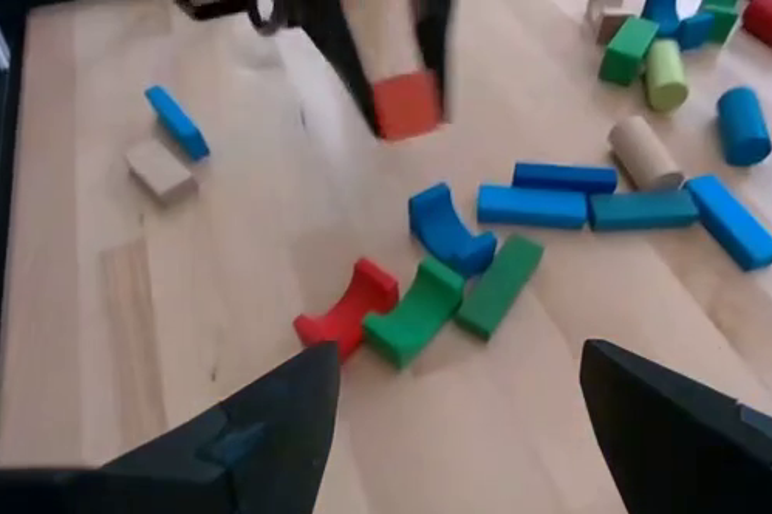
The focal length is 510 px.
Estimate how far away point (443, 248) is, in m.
0.34
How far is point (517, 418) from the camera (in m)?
0.28
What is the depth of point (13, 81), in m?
0.47
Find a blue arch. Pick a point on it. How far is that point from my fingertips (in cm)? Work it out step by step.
Where the fingertips would meet: pixel (470, 361), depth: about 10.9 cm
Blue arch: pixel (446, 236), depth: about 34.3 cm
Forward = object depth - fingertip depth = 34.3 - 10.9 = 23.4 cm
Right of the fingertips: about 0.6 cm
Down from the fingertips: about -4.5 cm
Distance = sqrt(forward^2 + right^2 + down^2) = sqrt(23.4^2 + 0.6^2 + (-4.5)^2) = 23.8 cm
